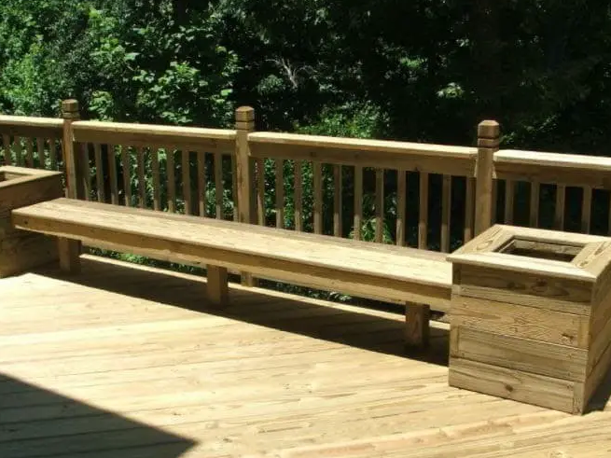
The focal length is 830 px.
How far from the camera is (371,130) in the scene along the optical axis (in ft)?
35.2

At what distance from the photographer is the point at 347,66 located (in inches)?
437

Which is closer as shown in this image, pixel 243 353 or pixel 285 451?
pixel 285 451

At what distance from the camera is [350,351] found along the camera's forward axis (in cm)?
414

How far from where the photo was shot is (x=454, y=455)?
3.11m

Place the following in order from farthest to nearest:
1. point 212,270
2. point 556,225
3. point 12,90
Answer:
point 12,90 > point 212,270 > point 556,225

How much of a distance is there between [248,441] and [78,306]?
6.41ft

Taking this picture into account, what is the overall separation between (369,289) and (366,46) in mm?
7214

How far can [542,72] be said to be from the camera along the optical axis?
30.2 feet

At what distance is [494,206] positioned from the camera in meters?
4.17

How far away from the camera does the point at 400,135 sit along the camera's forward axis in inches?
410

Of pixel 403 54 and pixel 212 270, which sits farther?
pixel 403 54

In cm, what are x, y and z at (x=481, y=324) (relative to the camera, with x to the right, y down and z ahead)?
(74, 40, 350)

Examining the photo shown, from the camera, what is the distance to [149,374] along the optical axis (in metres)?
3.88

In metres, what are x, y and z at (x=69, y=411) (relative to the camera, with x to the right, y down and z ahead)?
(-1.00, 0.77, 3.51)

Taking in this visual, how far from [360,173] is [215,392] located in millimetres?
1448

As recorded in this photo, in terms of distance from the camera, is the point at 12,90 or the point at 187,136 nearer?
the point at 187,136

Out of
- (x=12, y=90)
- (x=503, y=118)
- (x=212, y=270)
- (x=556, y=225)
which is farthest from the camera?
(x=12, y=90)

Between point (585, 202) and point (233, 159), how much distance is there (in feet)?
7.05

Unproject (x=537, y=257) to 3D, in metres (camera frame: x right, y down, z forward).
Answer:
(1.04, 0.13, 3.76)

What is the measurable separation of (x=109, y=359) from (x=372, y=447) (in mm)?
1504

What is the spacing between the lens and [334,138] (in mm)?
4608

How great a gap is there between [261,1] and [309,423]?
9.45 m
